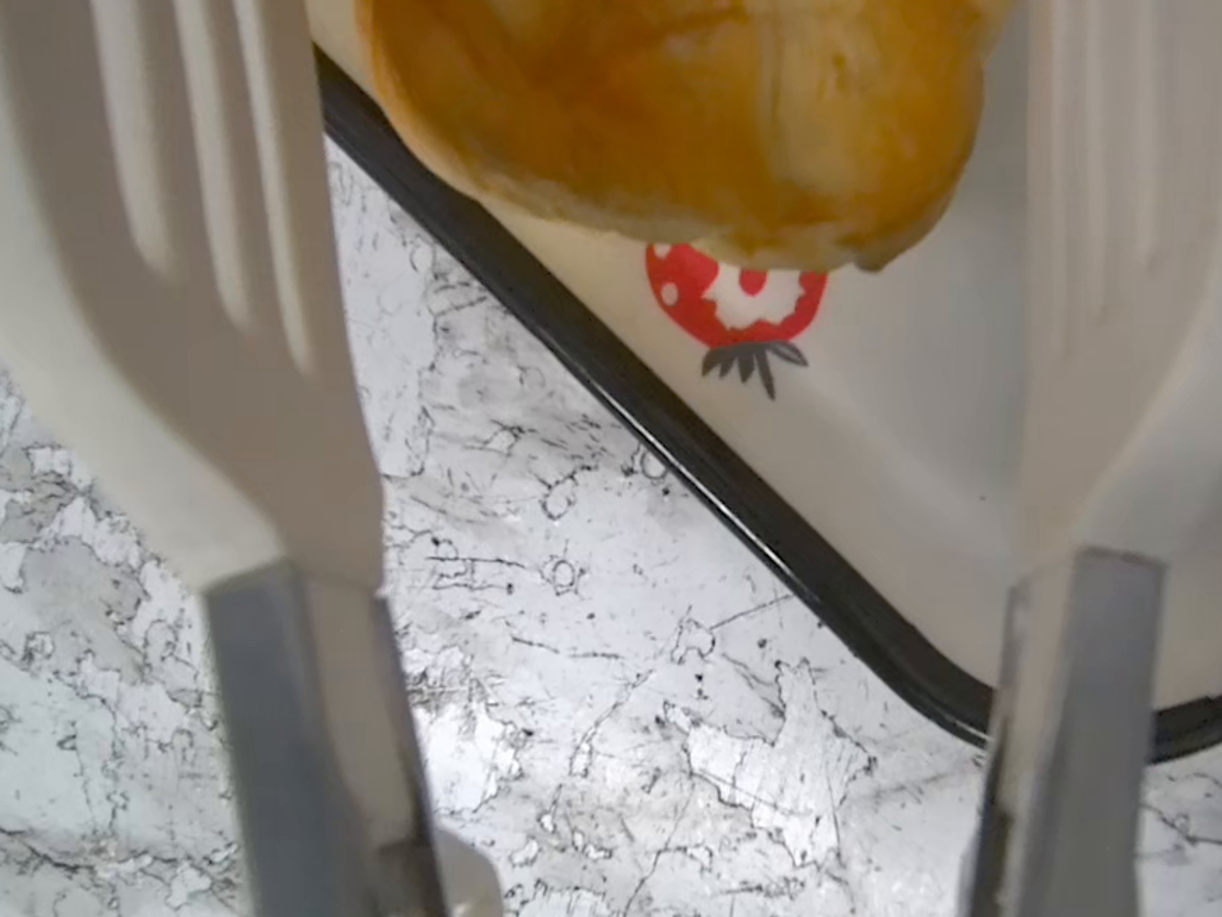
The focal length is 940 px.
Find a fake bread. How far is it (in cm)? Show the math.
Pixel: (678, 35)
Endpoints: (360, 31), (997, 31)
Size in pixels = 997 - 360 = 637 px
Physical size ≈ 7.9 cm
Depth = focal length × physical size / size in pixels = 940 × 7.9 / 637 = 11.7 cm
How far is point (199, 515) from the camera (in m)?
0.07
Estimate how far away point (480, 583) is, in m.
0.18
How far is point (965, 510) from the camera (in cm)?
15.6
